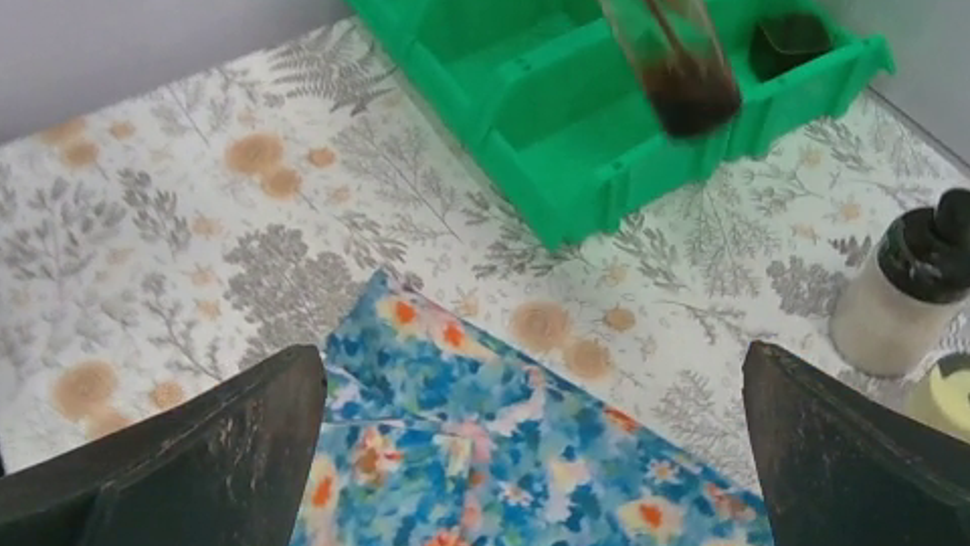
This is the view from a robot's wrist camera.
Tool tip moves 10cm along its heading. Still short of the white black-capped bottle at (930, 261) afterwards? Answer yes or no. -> Yes
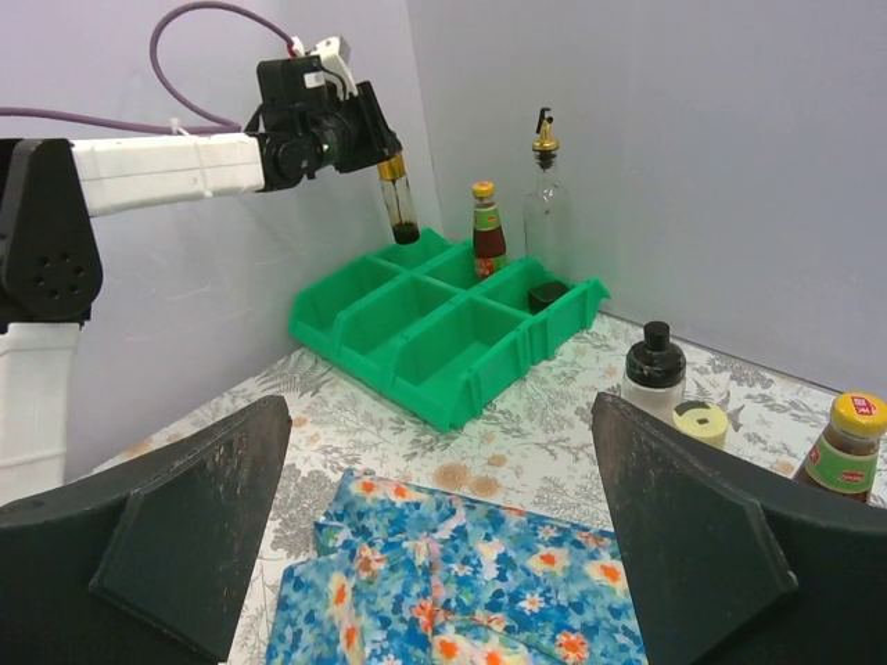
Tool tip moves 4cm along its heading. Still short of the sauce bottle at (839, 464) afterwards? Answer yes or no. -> Yes
